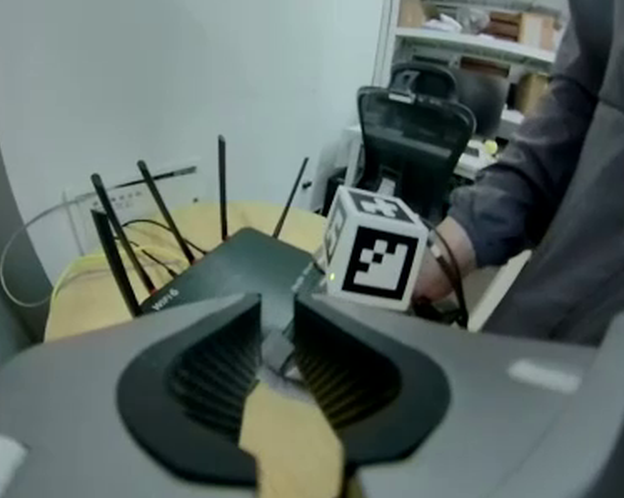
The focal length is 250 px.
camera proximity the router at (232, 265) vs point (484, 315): the router at (232, 265)
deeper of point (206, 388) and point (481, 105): point (481, 105)
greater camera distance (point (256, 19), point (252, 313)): point (256, 19)
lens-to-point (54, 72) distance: 21.1 cm
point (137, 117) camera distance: 38.1 cm
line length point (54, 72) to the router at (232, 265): 45.2 cm
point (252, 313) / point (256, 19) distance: 72.9 cm
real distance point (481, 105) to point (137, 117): 156.6 cm
